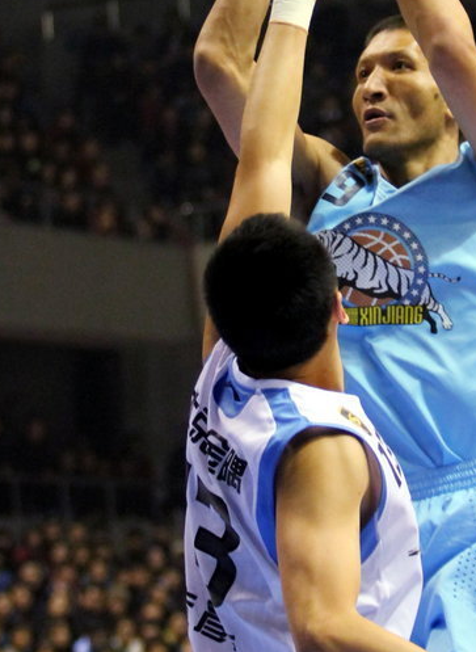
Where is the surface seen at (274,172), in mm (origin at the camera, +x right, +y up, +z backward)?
(66, 276, -3379)

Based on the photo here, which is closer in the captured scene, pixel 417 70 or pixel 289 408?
pixel 289 408

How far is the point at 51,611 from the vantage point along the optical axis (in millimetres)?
15107

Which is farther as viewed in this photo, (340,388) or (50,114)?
(50,114)

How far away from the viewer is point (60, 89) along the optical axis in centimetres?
2491

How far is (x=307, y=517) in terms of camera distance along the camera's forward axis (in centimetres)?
279

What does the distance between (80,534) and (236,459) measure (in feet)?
51.3

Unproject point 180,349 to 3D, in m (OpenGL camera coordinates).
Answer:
(-0.73, -0.30, -23.99)

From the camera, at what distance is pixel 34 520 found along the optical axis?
1988cm

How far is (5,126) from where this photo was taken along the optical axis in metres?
22.1

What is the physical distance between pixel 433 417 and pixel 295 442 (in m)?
1.38

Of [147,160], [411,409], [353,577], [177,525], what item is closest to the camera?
[353,577]

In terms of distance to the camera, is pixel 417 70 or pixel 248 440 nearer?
pixel 248 440

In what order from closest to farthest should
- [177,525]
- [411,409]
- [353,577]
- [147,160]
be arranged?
[353,577] < [411,409] < [177,525] < [147,160]

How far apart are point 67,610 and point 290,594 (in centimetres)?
1277

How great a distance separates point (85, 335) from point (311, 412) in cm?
1908

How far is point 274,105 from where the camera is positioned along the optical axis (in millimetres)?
3443

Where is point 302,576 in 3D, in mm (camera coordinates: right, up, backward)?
(93, -362, -2727)

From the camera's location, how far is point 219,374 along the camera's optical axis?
10.3ft

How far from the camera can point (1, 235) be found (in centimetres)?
2074

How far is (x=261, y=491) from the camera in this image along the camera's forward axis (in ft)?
9.56

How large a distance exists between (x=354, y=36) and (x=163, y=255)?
11.9 ft

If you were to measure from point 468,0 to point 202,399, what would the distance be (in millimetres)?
19757
